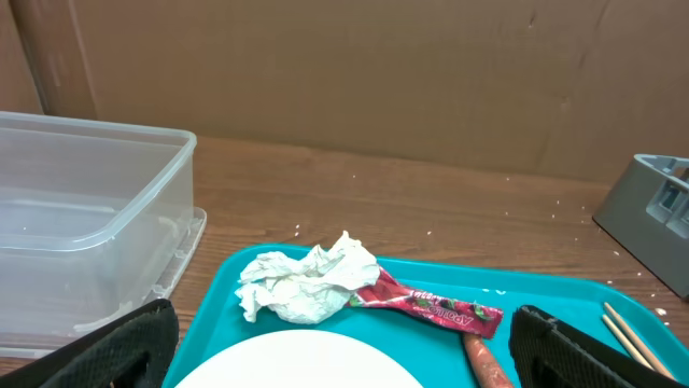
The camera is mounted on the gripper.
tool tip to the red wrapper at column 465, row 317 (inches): 8.8
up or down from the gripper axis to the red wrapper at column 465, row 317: down
